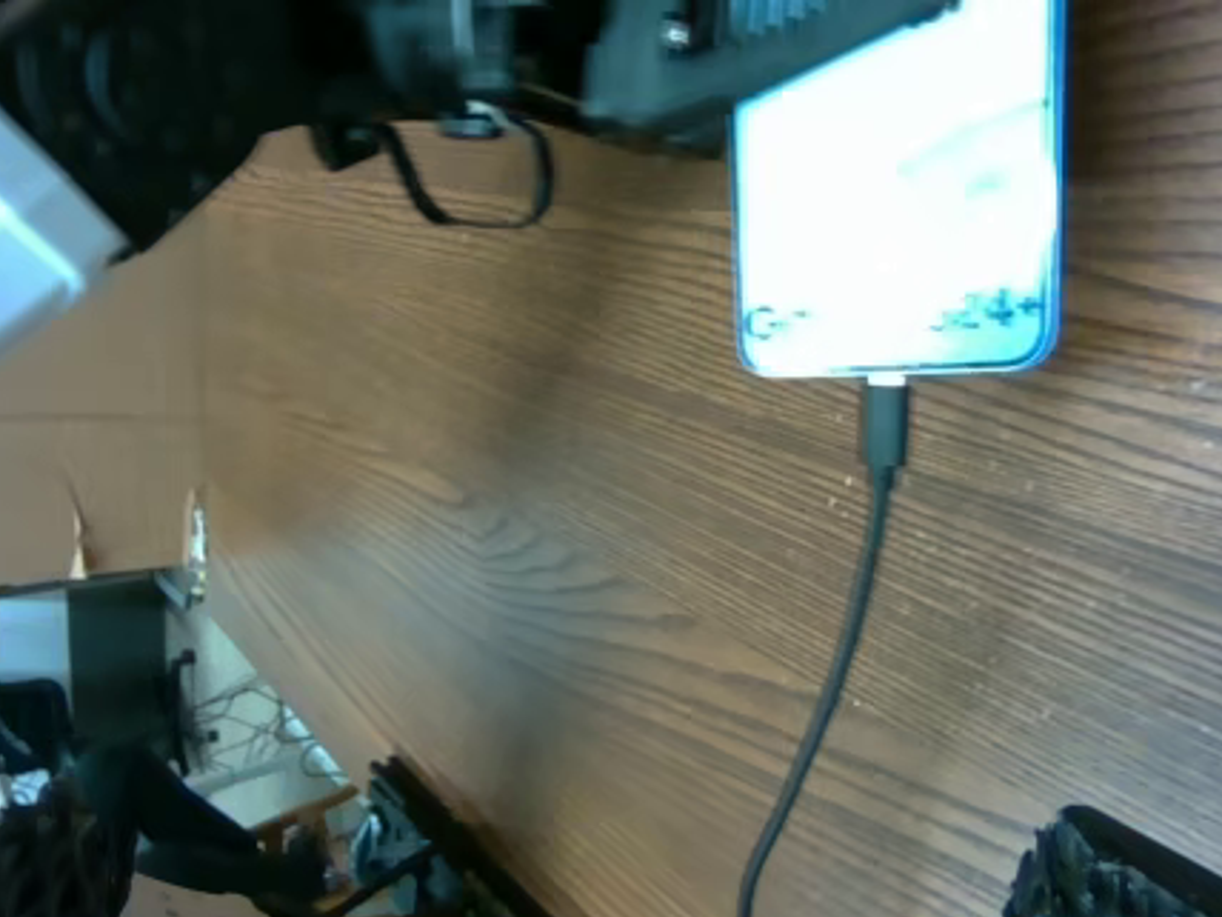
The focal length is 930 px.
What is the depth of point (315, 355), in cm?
66.9
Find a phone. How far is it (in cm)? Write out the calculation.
Pixel: (900, 147)
Edges: (735, 188), (1060, 188)
Size in the image = 1060 - 735 = 325 px
True size ≈ 8.6 cm
Depth = focal length * true size / size in the image = 930 * 8.6 / 325 = 24.6 cm
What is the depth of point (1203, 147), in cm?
23.7
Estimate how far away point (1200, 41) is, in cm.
23.6
